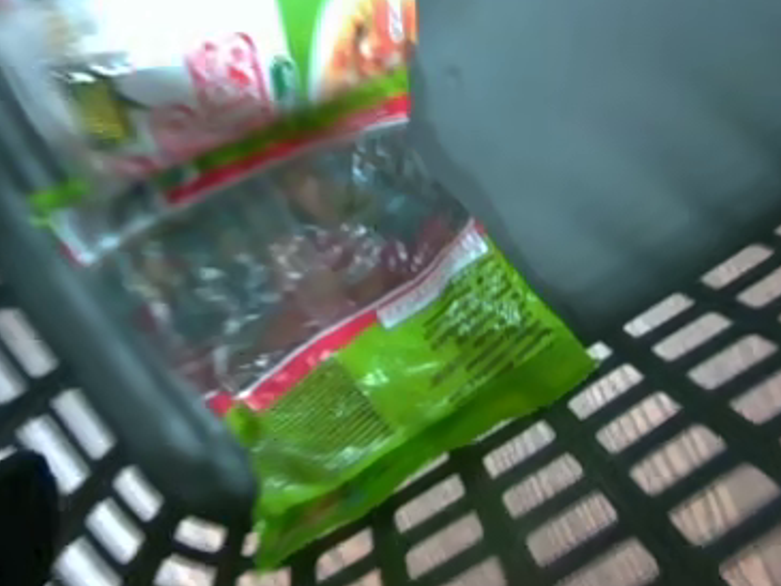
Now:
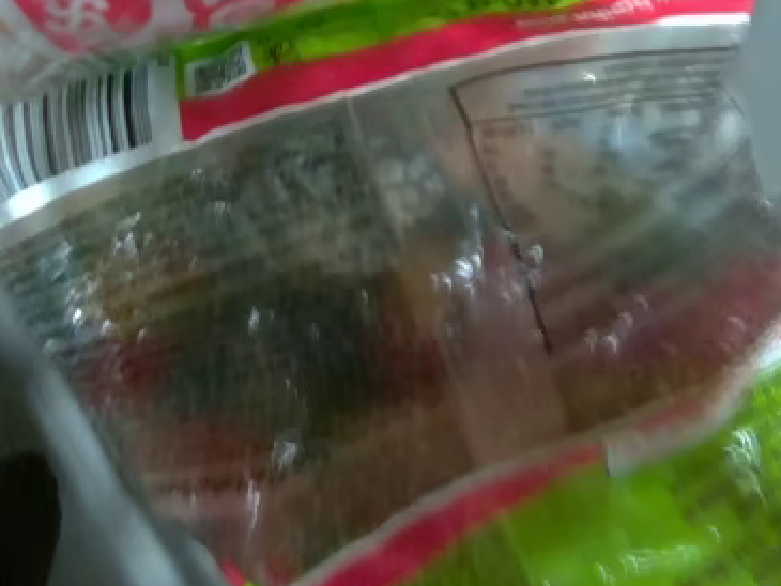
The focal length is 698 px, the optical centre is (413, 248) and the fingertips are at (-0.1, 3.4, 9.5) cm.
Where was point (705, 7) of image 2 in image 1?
[387, 117]
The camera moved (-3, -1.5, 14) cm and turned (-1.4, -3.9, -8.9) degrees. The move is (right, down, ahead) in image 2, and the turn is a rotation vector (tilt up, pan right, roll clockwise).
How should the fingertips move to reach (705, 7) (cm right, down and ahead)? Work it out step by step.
In image 1: (387, 117)
Lens distortion: small
Corrected for the turn = (387, 117) rotated by (1.4, 3.9, 8.9) degrees = (456, 100)
Shift in x = 456 − 705 = -249 px
Pixels from centre = 456 − 413 = 43 px
Depth = (focal length × move right − pixels from centre × move ahead) ÷ shift = (698 × (-3) − 43 × 14) ÷ (-249) = (-2094 − 602) ÷ (-249) = -2696 ÷ (-249) = 10.8 cm
Right of the camera = (x − centre x) × depth ÷ focal length = (705 − 413) × 10.8 ÷ 698 = 4.5 cm
Down from the camera = (y − centre y) × depth ÷ focal length = (7 − 248) × 10.8 ÷ 698 = -3.7 cm
From the fingertips = (right, down, depth) − fingertips = (4.5, -3.7, 10.8) − (-0.1, 3.4, 9.5) = (4.6, -7.1, 1.3) cm
Between the fingers? no
